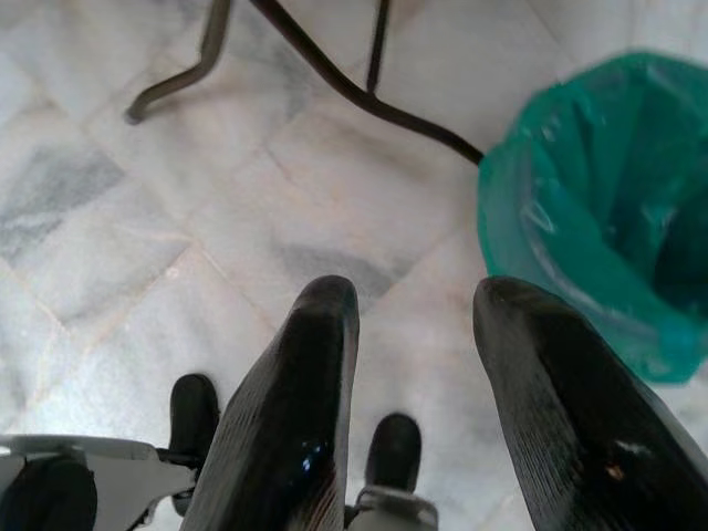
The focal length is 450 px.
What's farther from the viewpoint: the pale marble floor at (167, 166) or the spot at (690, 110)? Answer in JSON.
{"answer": "pale marble floor at (167, 166)"}
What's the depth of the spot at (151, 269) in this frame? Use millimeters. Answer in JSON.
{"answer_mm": 716}
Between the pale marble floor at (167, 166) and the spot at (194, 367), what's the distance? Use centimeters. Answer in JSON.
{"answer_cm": 34.3}
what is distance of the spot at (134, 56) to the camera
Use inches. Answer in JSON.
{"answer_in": 32.9}
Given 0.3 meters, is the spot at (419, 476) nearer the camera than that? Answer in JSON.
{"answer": false}
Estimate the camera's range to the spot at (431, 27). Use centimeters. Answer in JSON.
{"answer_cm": 79.6}
